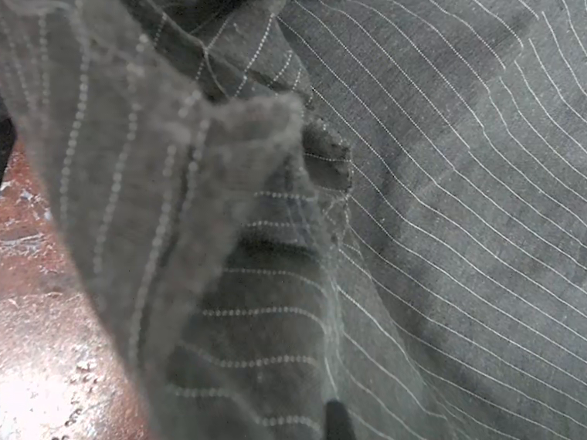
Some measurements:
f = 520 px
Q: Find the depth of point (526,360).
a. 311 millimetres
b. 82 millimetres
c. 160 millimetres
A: a
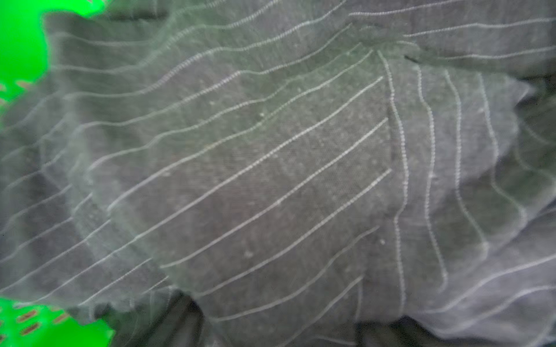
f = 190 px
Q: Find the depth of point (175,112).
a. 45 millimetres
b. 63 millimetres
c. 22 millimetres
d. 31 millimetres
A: b
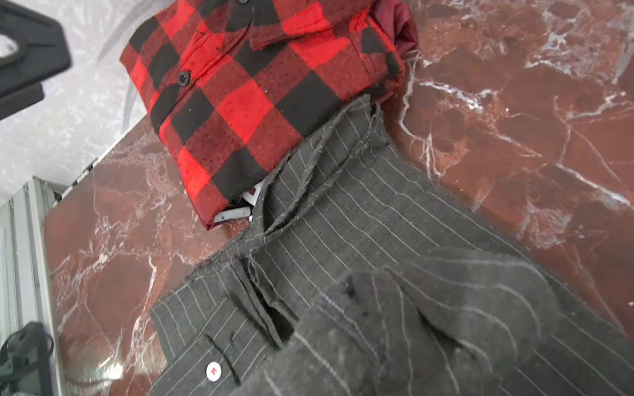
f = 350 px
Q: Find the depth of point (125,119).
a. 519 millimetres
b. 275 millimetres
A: a
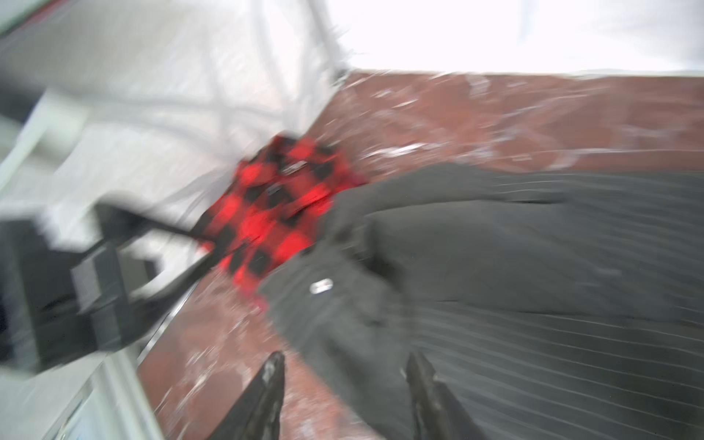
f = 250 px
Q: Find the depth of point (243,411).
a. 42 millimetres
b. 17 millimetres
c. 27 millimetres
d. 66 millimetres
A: d
